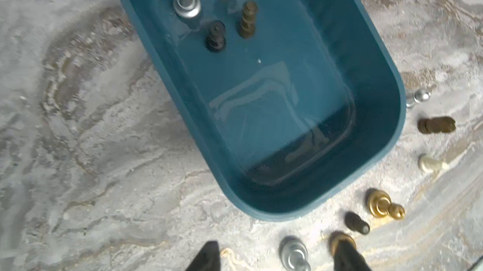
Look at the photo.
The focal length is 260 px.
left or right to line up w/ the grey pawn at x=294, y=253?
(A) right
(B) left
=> (A)
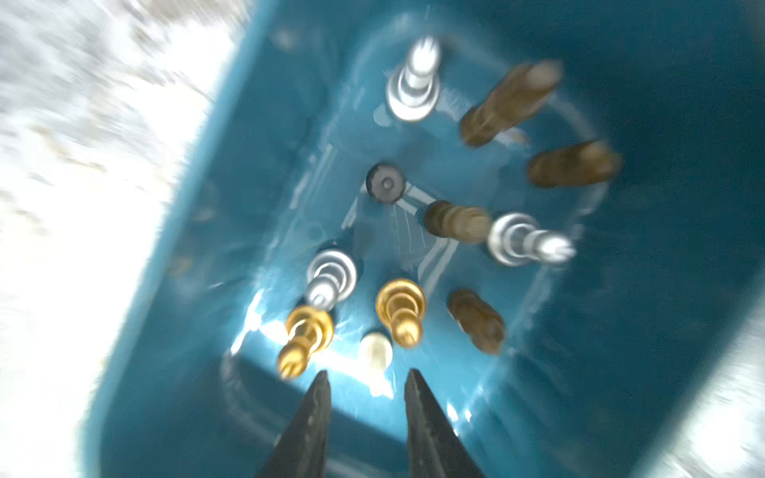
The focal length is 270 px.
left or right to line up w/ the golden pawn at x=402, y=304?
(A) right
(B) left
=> (A)
